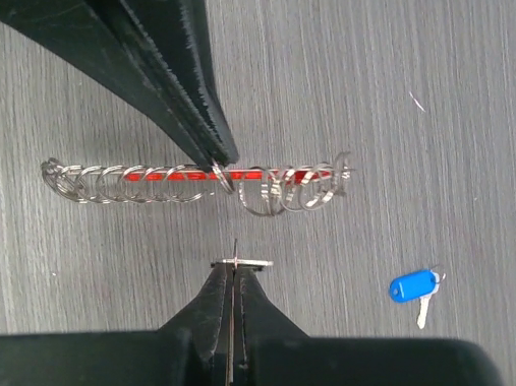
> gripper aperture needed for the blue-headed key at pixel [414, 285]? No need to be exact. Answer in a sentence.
That'd be about 2 centimeters.
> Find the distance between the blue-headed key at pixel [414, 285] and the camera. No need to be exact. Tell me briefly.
Looks like 35 centimeters.
